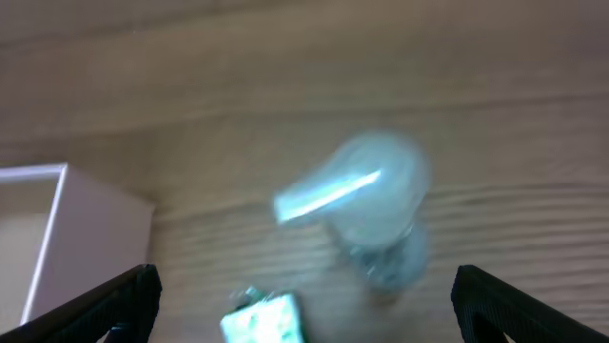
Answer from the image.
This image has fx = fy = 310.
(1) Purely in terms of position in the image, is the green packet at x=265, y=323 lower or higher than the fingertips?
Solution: The green packet at x=265, y=323 is lower in the image.
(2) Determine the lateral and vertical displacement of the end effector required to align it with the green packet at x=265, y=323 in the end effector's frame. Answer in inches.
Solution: You'd move 1.1 in left and 4.8 in down.
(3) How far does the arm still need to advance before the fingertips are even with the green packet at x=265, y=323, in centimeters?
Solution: Still 8.4 cm.
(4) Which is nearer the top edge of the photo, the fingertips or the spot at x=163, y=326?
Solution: The fingertips are nearer the top of the photo than the spot at x=163, y=326.
